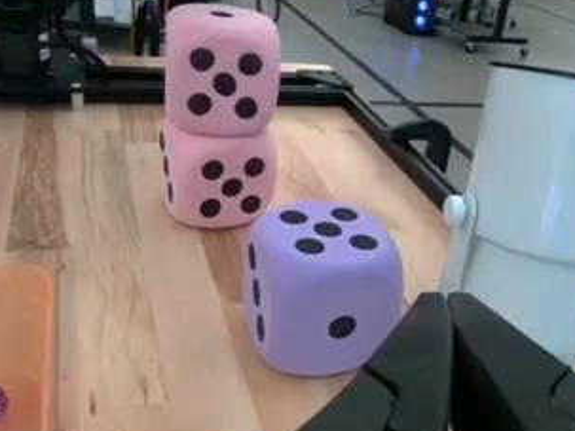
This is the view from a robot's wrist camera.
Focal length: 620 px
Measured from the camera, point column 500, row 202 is 0.318 metres away.
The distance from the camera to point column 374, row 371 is 0.073 metres.
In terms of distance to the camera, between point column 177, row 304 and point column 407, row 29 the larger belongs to point column 407, row 29.
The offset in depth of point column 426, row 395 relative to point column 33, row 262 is -0.388 metres.
